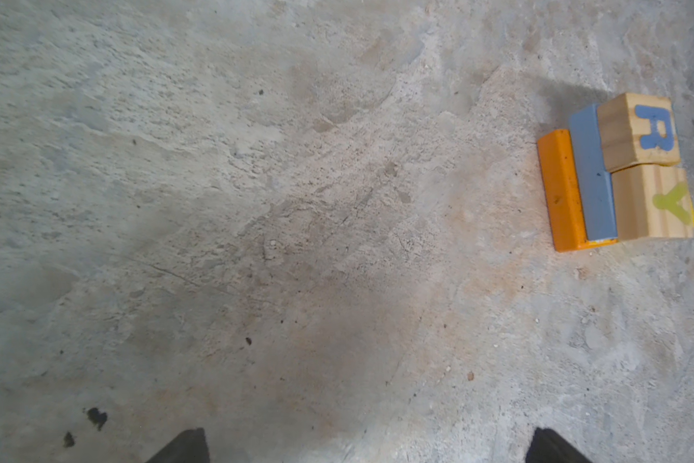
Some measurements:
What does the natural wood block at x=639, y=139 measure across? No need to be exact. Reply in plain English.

To grasp the natural wood block at x=639, y=139, the gripper must open about 33 mm.

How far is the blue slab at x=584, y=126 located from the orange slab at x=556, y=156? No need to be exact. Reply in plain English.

The blue slab at x=584, y=126 and the orange slab at x=556, y=156 are 17 mm apart.

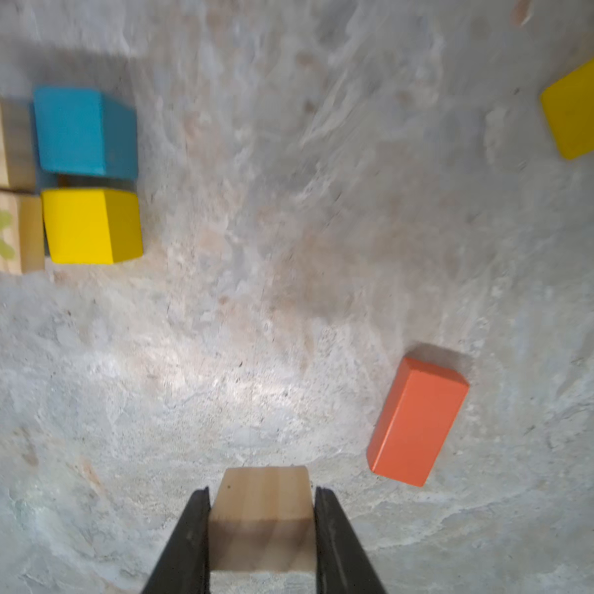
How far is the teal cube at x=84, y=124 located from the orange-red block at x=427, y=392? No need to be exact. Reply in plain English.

The teal cube at x=84, y=124 and the orange-red block at x=427, y=392 are 189 mm apart.

